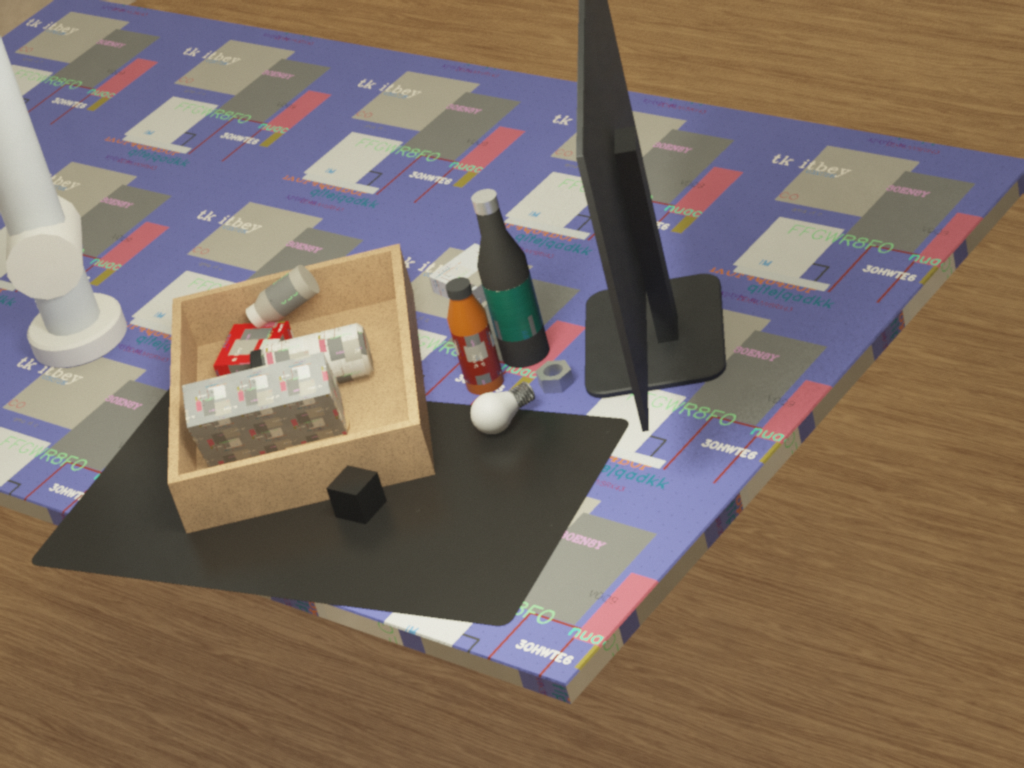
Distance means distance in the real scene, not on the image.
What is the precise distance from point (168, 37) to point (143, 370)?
93.8cm

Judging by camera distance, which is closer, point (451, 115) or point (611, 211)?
point (611, 211)

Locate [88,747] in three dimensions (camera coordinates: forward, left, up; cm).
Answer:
(404.7, 65.8, -56.4)

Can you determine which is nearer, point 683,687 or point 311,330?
point 311,330

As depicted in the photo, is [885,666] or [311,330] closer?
[311,330]

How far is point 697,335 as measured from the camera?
10.268 ft

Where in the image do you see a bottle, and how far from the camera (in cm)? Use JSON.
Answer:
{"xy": [473, 339], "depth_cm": 309.9}

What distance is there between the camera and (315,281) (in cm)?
330.5

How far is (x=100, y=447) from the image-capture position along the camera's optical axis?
3.237 meters

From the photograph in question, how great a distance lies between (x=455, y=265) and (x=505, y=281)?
255mm

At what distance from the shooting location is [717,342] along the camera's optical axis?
310.9cm

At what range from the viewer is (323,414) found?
3088 millimetres

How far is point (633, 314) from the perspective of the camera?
2917mm

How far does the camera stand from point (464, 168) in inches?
141.41

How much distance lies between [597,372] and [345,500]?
1.158 feet

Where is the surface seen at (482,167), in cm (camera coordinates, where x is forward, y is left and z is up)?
(358.3, 4.1, 29.8)

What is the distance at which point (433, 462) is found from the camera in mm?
3054

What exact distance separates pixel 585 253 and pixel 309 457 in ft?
1.763
